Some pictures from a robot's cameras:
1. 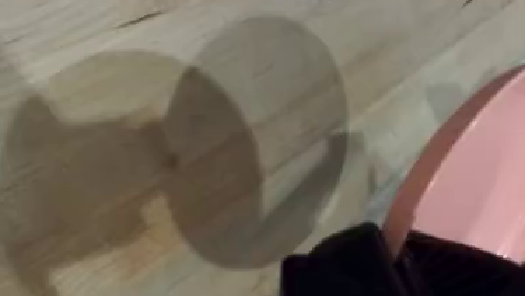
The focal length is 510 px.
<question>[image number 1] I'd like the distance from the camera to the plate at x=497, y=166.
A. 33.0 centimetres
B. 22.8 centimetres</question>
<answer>B. 22.8 centimetres</answer>
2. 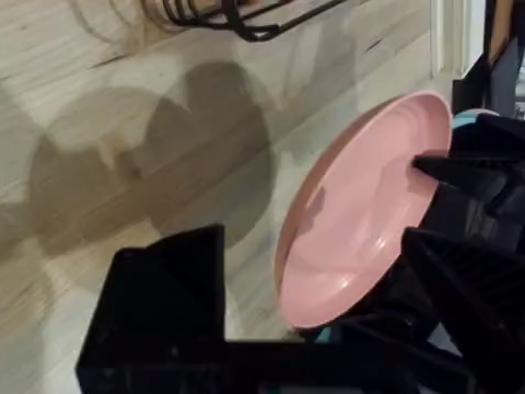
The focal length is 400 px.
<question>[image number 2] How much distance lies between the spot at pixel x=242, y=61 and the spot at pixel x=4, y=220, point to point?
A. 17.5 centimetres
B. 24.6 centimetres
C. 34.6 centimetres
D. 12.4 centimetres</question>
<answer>B. 24.6 centimetres</answer>
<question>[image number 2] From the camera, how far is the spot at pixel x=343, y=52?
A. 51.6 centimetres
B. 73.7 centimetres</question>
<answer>A. 51.6 centimetres</answer>
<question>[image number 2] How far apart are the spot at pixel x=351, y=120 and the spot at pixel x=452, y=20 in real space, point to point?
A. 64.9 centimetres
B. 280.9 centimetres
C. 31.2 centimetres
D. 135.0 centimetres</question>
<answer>C. 31.2 centimetres</answer>
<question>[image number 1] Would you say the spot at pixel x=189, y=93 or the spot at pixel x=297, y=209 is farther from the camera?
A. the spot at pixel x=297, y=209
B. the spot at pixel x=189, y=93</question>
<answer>A. the spot at pixel x=297, y=209</answer>
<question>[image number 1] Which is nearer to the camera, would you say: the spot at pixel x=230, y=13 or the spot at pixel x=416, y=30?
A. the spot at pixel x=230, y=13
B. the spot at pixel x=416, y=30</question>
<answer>A. the spot at pixel x=230, y=13</answer>
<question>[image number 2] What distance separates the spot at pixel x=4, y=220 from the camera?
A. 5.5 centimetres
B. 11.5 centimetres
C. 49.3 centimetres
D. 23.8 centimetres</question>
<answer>D. 23.8 centimetres</answer>
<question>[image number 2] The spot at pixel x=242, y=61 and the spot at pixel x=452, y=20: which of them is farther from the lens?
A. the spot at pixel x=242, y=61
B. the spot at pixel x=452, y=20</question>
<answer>B. the spot at pixel x=452, y=20</answer>
